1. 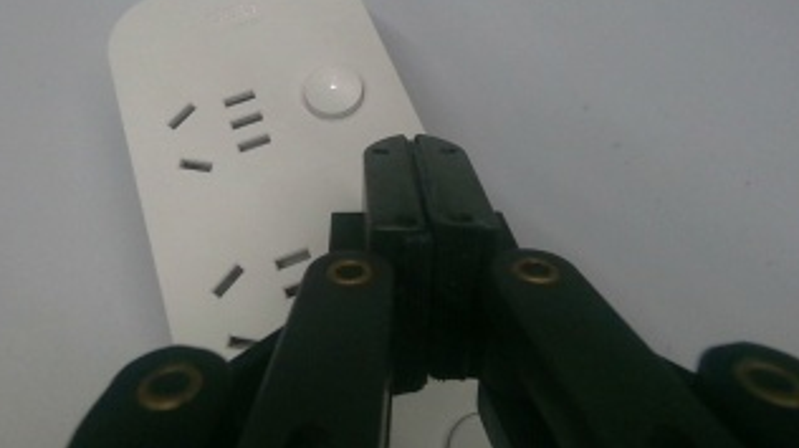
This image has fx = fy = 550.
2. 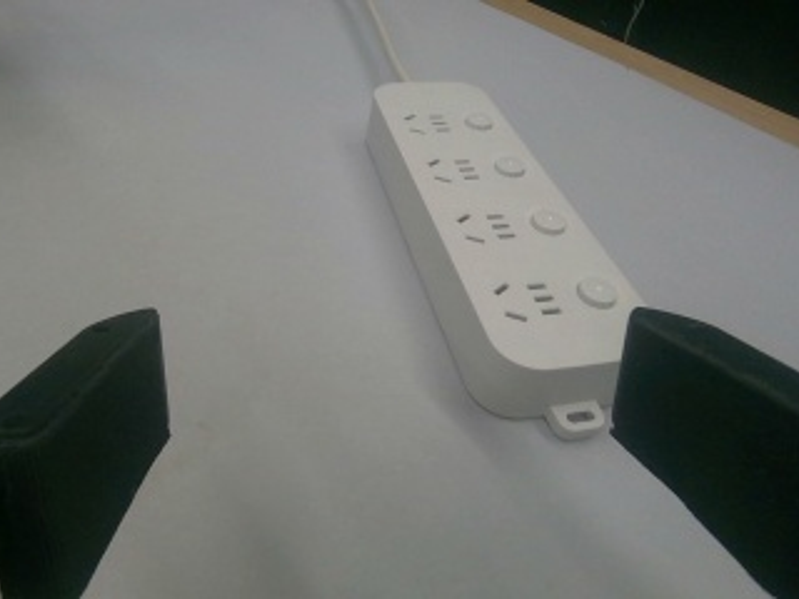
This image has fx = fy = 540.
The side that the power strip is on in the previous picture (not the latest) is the left.
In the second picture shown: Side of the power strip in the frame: right.
